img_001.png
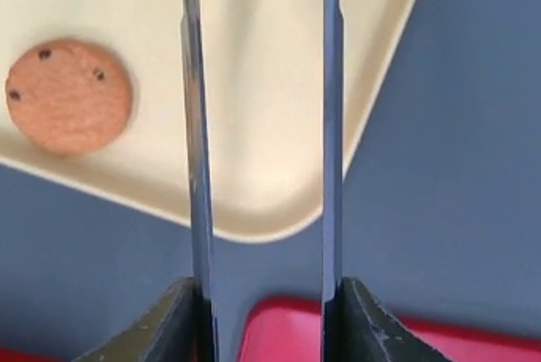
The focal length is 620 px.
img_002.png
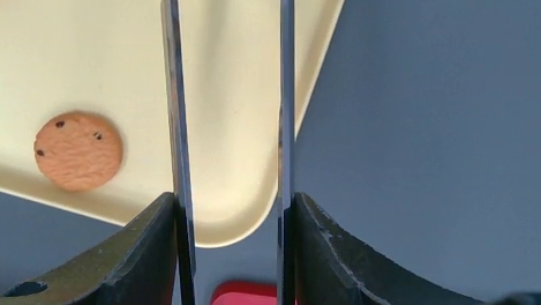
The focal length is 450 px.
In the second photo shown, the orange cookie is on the left.
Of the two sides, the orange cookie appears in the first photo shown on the left.
